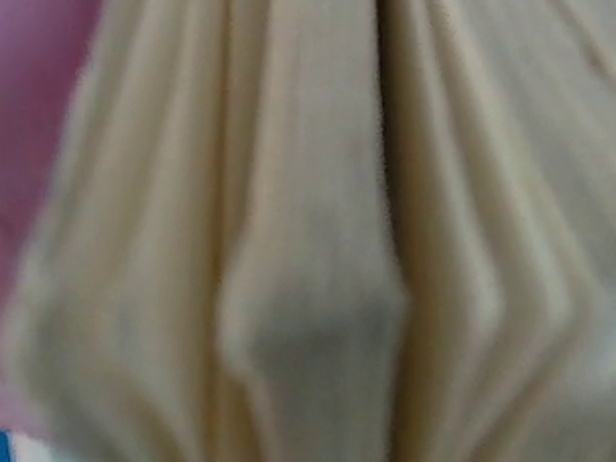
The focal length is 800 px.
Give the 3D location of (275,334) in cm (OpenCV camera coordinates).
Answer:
(-0.2, 0.6, 4.9)

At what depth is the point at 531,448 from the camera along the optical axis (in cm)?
5.0

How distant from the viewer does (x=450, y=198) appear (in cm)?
5.3

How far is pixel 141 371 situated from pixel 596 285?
2.8cm

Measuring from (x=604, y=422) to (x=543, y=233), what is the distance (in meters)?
0.013

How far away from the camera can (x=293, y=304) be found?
49mm

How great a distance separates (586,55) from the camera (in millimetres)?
57

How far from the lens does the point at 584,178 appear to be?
0.168ft

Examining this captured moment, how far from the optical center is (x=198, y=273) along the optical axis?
0.053 metres

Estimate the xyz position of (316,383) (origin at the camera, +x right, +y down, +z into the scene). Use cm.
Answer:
(0.1, 1.0, 5.0)

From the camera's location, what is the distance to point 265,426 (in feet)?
0.165

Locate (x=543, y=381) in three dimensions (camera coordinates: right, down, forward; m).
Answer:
(0.015, 0.009, 0.049)

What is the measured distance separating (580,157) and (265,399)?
1.02 inches

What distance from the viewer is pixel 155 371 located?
5.0cm

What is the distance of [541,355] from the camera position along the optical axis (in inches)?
1.88
